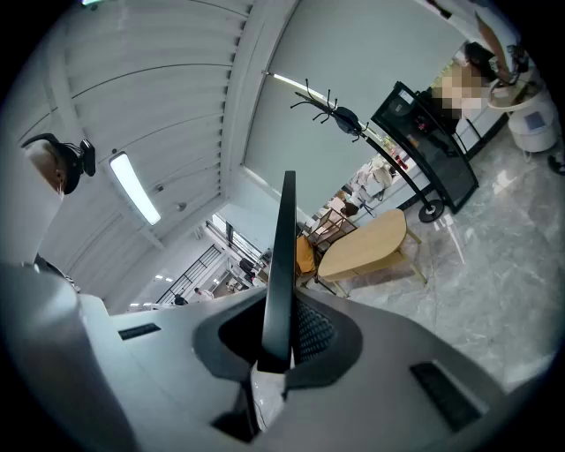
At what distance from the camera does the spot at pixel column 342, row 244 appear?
~1350 millimeters
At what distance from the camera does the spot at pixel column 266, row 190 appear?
~2502 millimeters
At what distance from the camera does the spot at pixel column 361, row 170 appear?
~1490 millimeters
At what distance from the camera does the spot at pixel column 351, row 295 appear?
~1248 millimeters
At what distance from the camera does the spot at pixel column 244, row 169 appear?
~2580 millimeters
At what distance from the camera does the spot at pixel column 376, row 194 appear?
~1384 millimeters
